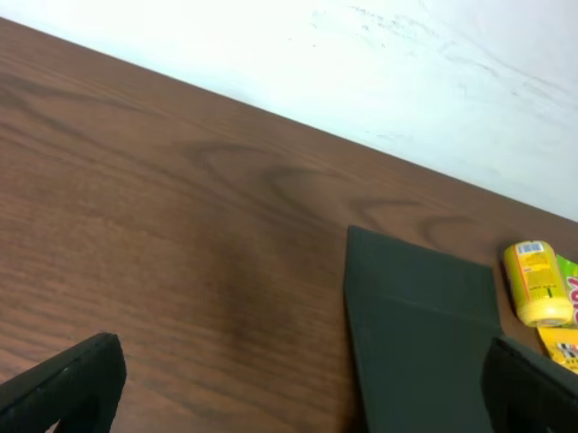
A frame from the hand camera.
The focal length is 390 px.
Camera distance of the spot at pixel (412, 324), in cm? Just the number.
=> 40.4
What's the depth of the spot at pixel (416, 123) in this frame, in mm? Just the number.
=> 509
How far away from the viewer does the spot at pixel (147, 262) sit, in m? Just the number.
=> 0.359
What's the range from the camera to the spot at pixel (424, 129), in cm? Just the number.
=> 51.5
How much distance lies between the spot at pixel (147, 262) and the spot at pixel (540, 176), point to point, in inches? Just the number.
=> 21.1
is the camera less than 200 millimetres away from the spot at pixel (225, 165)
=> No
